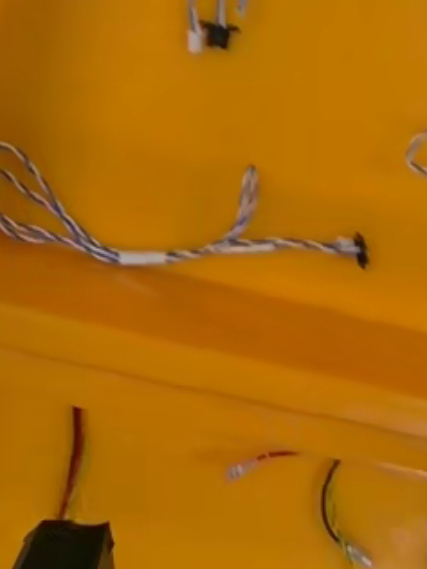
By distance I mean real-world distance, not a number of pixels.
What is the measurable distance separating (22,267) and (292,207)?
0.368ft

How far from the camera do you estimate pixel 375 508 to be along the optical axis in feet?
1.132

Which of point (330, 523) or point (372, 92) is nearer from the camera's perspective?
point (372, 92)

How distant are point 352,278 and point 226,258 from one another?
0.056 m

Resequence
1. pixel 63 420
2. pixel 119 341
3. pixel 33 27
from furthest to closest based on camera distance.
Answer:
1. pixel 63 420
2. pixel 33 27
3. pixel 119 341

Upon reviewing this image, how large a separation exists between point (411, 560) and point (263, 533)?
7.4 centimetres

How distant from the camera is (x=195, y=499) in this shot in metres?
0.343

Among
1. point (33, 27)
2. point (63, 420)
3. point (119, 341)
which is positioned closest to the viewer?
point (119, 341)

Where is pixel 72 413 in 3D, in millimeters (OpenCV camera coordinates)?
(-61, 56, 329)

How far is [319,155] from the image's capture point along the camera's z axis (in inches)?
11.64

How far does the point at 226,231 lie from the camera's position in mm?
306

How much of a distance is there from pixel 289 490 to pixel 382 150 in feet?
0.535

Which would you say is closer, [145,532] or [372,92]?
[372,92]

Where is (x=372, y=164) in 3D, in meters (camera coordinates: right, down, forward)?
(0.068, -0.051, 0.297)

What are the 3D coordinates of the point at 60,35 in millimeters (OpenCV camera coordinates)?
(-62, -101, 282)

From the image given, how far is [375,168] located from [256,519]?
0.172 metres

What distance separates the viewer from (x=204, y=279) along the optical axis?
0.311m

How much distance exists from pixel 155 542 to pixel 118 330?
140 mm

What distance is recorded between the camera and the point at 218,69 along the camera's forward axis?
11.24 inches

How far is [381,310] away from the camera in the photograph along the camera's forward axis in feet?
1.038

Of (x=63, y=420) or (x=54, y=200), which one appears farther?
(x=63, y=420)

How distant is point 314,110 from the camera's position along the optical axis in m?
0.290

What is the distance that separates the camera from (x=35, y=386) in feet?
0.843
